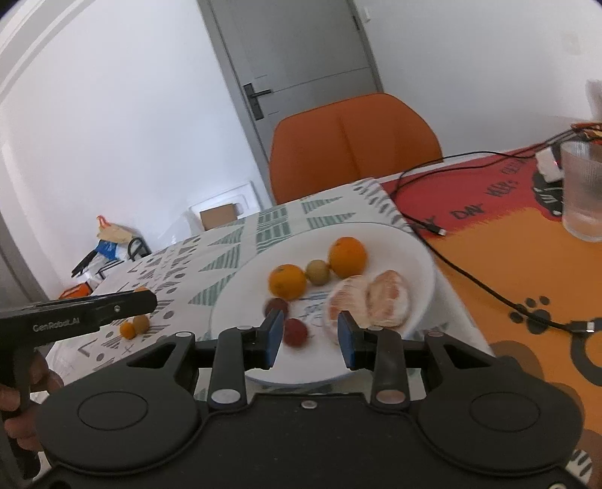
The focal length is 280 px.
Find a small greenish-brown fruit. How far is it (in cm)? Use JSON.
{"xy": [316, 270], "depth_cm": 28.5}
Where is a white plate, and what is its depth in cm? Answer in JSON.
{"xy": [391, 248], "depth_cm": 26.8}
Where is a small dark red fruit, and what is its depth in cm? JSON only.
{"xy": [295, 331], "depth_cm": 22.3}
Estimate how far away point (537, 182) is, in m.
0.34
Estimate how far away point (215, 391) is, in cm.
5.8
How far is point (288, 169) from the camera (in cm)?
71.8
